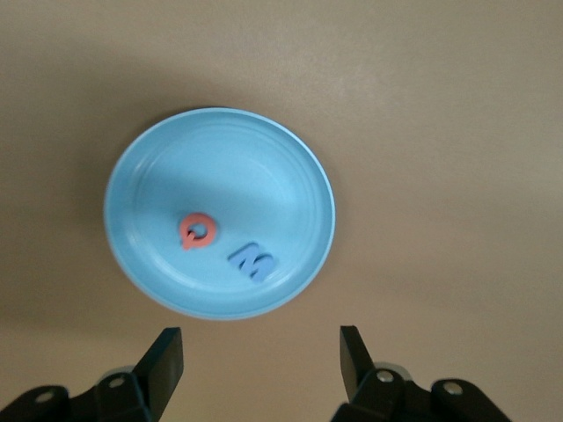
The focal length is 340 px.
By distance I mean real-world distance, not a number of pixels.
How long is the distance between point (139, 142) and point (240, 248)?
13.0cm

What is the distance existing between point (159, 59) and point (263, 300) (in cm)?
23.2

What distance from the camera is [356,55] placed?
0.280m

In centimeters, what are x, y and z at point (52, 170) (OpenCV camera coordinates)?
(-19.9, -3.6, 29.0)

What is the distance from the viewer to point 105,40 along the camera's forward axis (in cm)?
26.0

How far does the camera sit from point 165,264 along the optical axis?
0.324 metres

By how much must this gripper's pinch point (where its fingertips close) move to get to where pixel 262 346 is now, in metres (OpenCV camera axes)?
(-0.012, 0.090, 0.214)

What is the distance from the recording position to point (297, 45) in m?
0.274

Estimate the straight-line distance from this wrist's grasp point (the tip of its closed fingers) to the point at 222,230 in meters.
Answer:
0.169

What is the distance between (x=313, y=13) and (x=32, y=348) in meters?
0.422

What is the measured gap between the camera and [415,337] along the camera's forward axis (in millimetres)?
393

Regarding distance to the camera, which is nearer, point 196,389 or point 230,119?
point 230,119

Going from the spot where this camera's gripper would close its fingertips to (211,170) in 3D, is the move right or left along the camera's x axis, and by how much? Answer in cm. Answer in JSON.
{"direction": "left", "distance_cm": 5.2}

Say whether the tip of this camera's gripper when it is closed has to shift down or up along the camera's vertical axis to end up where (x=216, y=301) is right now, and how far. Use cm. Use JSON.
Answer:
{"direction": "down", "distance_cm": 2.9}

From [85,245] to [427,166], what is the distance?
1.083 ft

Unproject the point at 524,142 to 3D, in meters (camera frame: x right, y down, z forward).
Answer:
(0.229, -0.066, 0.320)

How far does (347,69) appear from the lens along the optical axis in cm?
28.3

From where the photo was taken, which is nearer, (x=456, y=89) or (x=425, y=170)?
(x=456, y=89)

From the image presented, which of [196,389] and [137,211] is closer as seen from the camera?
[137,211]

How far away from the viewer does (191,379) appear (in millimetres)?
385

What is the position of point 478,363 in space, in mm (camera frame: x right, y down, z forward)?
(243, 188, 418)

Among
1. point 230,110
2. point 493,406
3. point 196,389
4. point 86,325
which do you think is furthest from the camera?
point 196,389

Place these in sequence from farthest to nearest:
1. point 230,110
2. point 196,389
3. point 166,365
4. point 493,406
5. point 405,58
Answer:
point 196,389
point 405,58
point 230,110
point 166,365
point 493,406

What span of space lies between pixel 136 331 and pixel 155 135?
212 millimetres

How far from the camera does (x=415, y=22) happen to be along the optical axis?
0.275 meters

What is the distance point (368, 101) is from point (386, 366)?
1.006 ft

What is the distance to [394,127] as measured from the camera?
0.304 m
